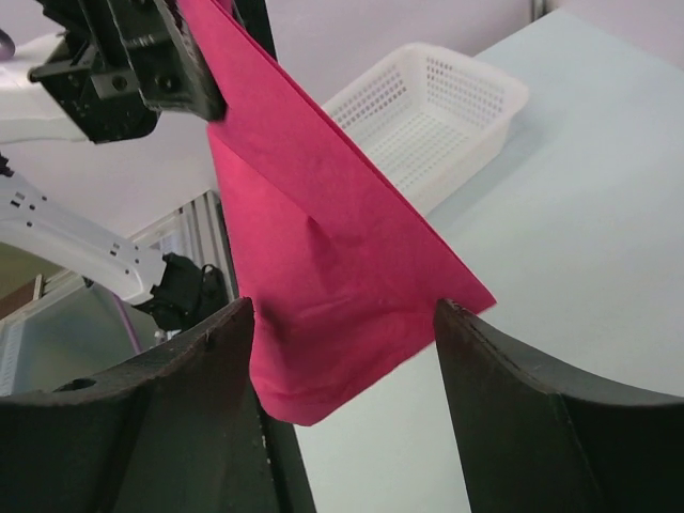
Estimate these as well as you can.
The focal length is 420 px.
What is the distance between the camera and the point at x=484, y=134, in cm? About 51.9 centimeters.
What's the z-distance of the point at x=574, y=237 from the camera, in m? Roughly 0.511 meters from the viewpoint.
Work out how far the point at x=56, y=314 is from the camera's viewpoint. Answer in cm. 82.3 centimeters, roughly.
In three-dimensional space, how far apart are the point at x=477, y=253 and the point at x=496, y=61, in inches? Looks like 15.7 inches.
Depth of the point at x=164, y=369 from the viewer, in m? It's about 0.085 meters away.
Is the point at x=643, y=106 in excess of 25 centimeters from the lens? yes
